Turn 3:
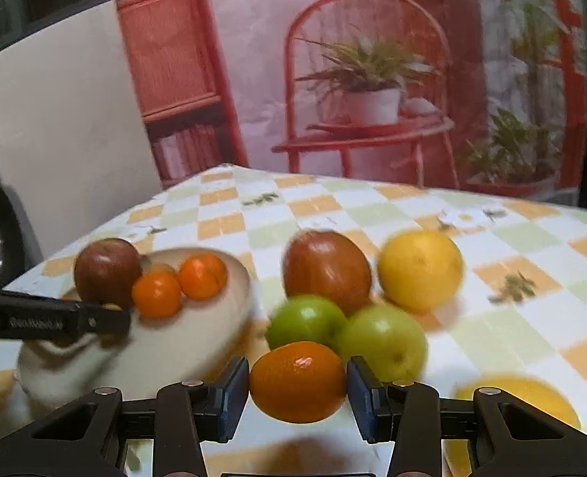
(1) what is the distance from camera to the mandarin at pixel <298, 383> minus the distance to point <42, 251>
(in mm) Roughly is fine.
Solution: Something like -1110 mm.
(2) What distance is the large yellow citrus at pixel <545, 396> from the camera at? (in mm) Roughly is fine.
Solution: Its depth is about 122 mm.
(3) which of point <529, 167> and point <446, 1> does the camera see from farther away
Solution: point <529, 167>
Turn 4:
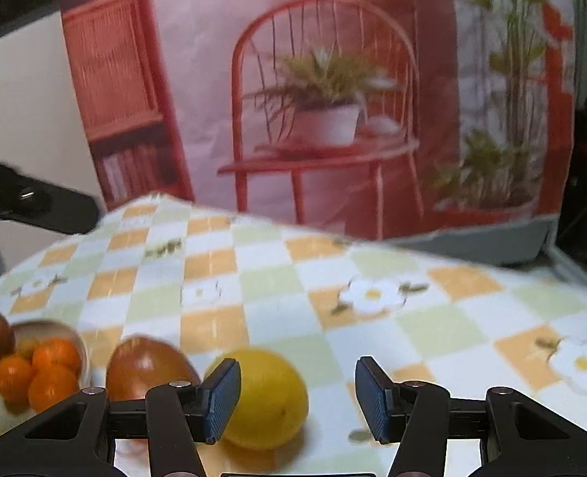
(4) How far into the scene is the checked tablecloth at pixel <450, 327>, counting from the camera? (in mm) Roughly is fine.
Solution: Estimated at 275 mm.
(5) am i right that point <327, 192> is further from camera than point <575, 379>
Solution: Yes.
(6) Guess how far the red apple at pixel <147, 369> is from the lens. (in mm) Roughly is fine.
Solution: I'd estimate 197 mm.
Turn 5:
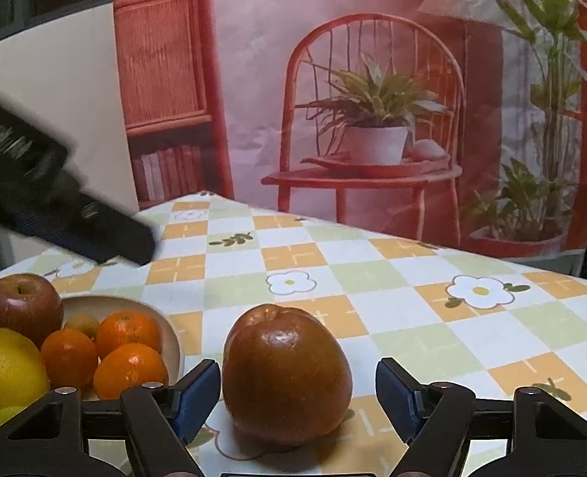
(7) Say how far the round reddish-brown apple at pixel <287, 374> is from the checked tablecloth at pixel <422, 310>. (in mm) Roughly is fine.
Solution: approx 153 mm
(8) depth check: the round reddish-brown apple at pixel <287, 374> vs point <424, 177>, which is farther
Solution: Point <424, 177> is further.
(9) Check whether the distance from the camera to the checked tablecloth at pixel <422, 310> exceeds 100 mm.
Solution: Yes.
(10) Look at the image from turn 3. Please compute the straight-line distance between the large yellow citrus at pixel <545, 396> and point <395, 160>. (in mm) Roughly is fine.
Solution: Estimated: 894 mm.
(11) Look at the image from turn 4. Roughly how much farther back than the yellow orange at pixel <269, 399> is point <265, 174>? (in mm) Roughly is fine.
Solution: It's 694 mm deeper.
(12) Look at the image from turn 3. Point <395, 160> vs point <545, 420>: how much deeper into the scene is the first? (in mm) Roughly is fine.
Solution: Approximately 898 mm.
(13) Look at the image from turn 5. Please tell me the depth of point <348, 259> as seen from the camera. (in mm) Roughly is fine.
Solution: Point <348, 259> sits about 360 mm away.
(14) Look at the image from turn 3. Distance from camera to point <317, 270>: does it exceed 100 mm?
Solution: Yes.
